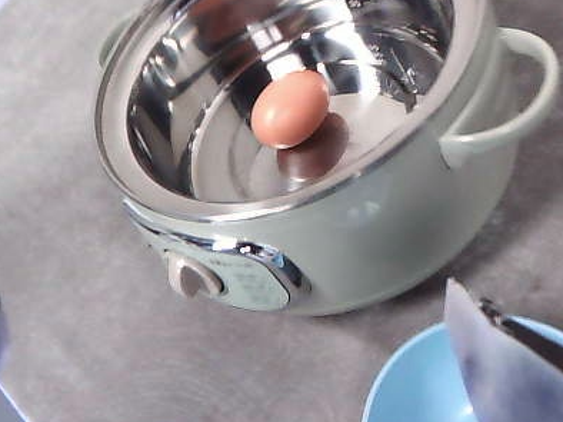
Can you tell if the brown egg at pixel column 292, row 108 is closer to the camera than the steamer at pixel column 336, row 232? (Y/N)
N

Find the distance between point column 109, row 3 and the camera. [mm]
710

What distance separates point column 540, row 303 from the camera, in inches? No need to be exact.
15

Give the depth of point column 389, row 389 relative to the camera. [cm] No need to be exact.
33

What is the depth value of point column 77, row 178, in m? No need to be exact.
0.58

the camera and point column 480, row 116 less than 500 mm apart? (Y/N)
Y

